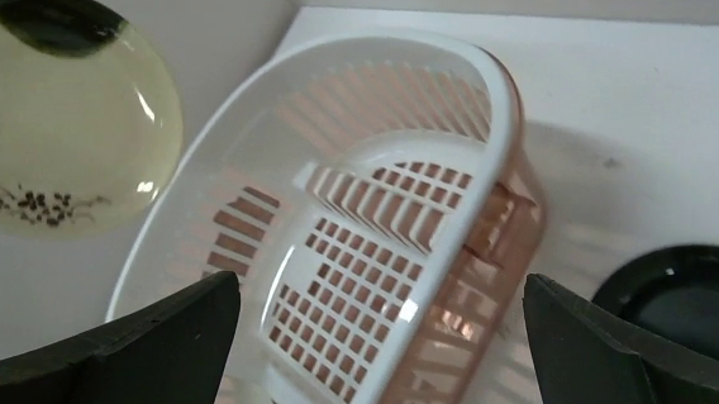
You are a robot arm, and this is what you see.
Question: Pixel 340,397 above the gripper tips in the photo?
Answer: No.

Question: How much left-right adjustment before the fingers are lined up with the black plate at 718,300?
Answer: Right 22.5 cm.

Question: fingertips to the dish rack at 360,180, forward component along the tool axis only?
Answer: 27.9 cm.

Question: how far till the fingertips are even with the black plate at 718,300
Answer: 9.6 cm.

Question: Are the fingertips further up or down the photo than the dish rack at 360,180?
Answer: Down.

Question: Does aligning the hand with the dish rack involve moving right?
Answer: No.

